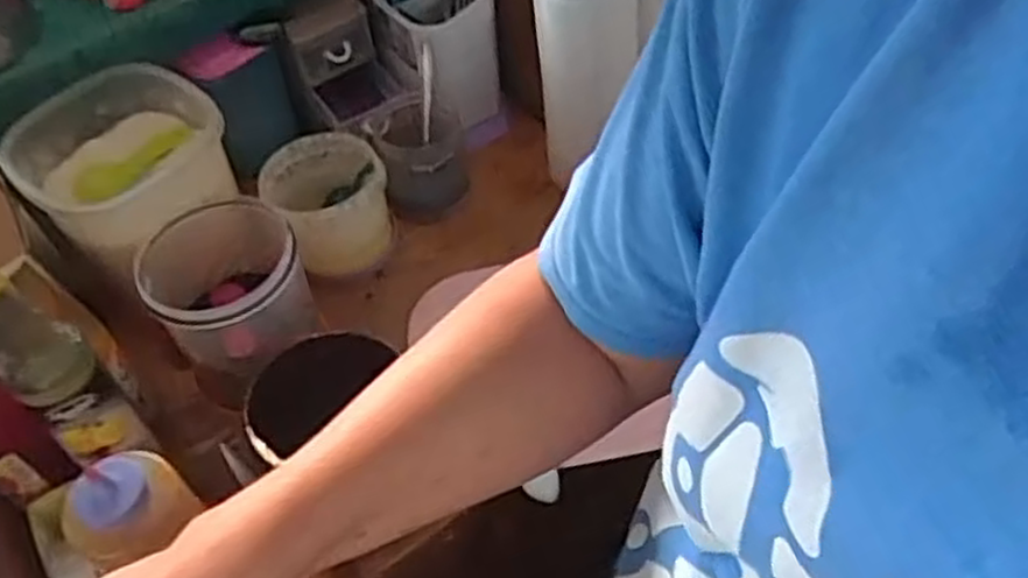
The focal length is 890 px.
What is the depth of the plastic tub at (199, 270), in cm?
73.5
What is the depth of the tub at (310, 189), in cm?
85.8
